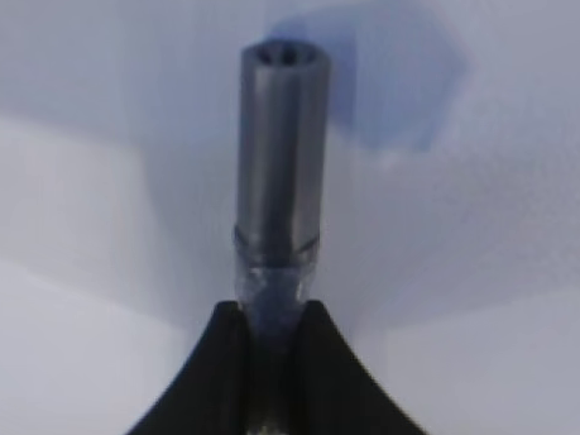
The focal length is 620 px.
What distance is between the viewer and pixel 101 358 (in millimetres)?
140

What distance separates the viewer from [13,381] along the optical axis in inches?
5.76

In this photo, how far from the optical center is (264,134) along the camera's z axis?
8.5 centimetres

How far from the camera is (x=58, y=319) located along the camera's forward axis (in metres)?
0.131

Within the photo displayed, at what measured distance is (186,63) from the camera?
9.1 cm

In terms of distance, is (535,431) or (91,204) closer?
(91,204)

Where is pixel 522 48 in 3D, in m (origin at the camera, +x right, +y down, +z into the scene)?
(0.033, -0.024, 0.089)

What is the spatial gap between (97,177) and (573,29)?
77 millimetres

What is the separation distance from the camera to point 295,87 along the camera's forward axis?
8.2 centimetres

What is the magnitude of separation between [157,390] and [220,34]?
0.302 feet

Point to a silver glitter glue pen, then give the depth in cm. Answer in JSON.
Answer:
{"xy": [283, 165], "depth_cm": 8.7}

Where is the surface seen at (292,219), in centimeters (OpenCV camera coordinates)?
(0.0, 0.0, 9.2)

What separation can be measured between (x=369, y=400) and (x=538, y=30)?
0.183 ft

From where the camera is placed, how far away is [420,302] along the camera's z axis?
0.125 m

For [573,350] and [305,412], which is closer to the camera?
[305,412]

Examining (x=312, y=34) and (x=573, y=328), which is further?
(x=573, y=328)

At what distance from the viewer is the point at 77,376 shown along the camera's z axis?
0.145m

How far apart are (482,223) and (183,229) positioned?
0.053 meters
